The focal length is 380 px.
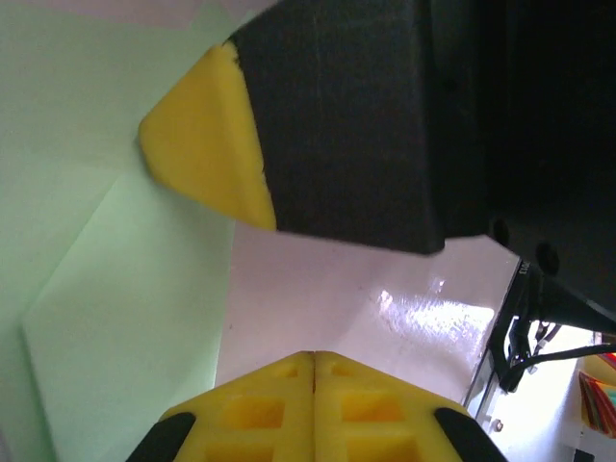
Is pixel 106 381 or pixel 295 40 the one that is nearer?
pixel 295 40

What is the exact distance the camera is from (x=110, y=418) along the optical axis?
0.296ft

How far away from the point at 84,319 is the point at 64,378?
1.3cm

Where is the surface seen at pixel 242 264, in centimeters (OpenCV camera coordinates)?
(-2.0, 1.0, 11.6)

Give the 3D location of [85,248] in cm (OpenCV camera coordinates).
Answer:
(-5.0, 0.4, 8.4)

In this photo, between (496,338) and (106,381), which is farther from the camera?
(496,338)

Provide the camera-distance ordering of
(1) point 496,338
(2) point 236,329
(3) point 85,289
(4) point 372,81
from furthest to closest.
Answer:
(1) point 496,338, (2) point 236,329, (3) point 85,289, (4) point 372,81

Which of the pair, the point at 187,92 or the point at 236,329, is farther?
the point at 236,329

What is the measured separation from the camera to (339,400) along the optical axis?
0.07 m

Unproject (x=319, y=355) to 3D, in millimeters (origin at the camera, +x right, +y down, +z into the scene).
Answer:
(2, 29, 87)

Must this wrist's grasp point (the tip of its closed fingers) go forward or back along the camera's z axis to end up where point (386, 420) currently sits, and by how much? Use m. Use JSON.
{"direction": "back", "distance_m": 0.021}

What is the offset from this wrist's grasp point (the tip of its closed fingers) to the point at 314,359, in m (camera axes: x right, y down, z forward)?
(0.000, -0.006, -0.009)

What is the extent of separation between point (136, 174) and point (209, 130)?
31 millimetres

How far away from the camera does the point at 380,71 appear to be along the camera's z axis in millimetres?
60

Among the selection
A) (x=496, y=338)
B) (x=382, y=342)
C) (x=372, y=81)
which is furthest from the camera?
(x=496, y=338)

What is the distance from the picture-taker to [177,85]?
0.07 m

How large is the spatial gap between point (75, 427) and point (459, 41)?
11.3 centimetres

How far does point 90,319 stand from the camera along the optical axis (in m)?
0.09

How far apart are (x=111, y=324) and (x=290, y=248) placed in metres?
0.06

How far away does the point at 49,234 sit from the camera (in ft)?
0.26

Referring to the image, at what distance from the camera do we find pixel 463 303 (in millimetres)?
248

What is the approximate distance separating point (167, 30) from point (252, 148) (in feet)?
0.17

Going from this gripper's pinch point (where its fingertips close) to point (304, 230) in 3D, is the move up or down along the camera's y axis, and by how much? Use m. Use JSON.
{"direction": "up", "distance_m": 0.035}

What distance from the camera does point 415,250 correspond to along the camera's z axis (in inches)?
2.83

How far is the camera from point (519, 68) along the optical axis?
6.5 centimetres

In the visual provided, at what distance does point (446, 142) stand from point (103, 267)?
80 millimetres

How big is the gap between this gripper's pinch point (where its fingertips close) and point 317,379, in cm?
1.9
